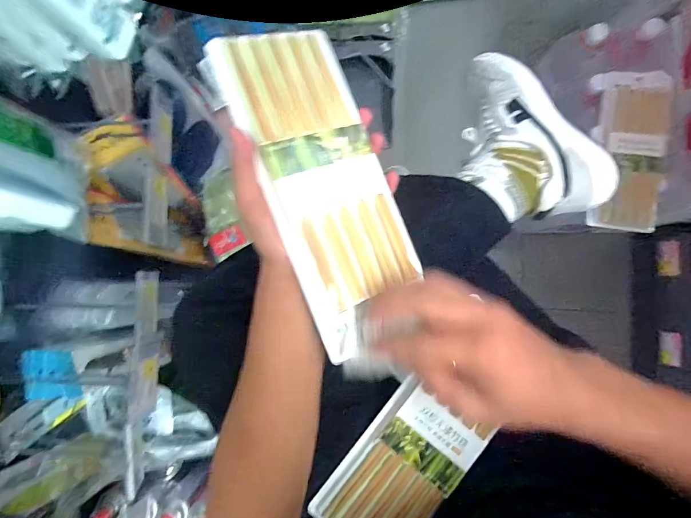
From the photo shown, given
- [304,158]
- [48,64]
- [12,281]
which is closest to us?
[304,158]

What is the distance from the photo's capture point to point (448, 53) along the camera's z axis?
964mm

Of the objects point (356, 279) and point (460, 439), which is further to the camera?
point (460, 439)

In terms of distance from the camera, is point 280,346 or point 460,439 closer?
point 280,346

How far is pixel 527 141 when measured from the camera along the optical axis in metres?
0.42

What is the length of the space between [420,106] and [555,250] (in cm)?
57.1

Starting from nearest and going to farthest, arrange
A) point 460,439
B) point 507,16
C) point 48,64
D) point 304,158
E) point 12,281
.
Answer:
point 304,158, point 460,439, point 48,64, point 12,281, point 507,16

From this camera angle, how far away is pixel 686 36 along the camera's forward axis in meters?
0.62

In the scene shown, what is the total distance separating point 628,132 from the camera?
0.62 metres

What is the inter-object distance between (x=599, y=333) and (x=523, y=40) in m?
0.82

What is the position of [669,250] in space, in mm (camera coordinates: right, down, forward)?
(729, -20, 782)

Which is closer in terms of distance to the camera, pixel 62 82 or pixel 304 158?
pixel 304 158

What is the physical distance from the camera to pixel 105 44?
398 mm

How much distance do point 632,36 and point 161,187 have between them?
888 millimetres

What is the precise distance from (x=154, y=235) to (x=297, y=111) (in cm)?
31.5

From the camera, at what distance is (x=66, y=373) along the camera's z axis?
517 millimetres

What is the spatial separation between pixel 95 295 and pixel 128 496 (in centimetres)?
28.8

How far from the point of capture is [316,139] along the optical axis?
0.29 metres

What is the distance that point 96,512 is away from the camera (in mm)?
677

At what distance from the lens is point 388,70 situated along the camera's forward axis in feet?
3.07

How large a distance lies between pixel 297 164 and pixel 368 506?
0.34 metres

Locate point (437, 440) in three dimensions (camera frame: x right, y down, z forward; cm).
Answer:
(9.3, 18.4, 35.2)

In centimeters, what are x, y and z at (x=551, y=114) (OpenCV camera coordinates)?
(26.0, -18.2, 43.8)
